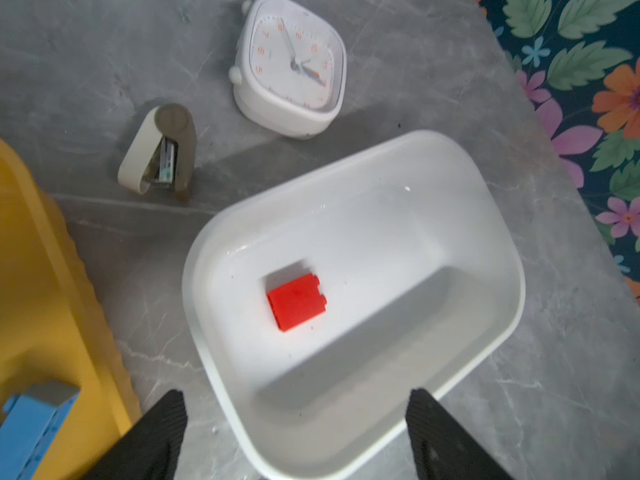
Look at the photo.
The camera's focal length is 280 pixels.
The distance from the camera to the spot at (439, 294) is 0.28 m.
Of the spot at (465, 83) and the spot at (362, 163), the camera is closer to the spot at (362, 163).
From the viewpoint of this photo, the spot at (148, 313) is 0.19 m away.
